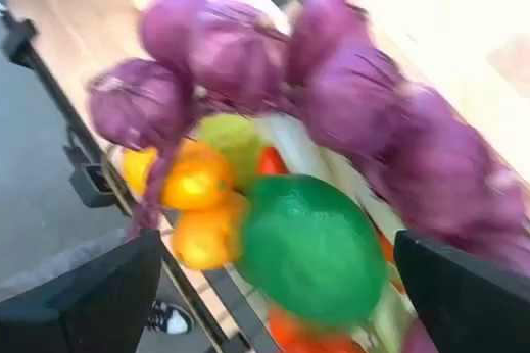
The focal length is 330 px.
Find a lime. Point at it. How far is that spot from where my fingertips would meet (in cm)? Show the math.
Where the fingertips would meet: at (284, 243), depth ≈ 10.9 cm
Lime: at (310, 248), depth ≈ 16.0 cm
Forward = object depth − fingertip depth = 16.0 − 10.9 = 5.1 cm
Right of the fingertips ≈ 1.8 cm
Down from the fingertips ≈ 1.1 cm
Total distance = √(forward² + right² + down²) = √(5.1² + 1.8² + 1.1²) = 5.5 cm
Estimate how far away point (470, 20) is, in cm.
30.6
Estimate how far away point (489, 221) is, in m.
0.133
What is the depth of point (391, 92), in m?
0.131
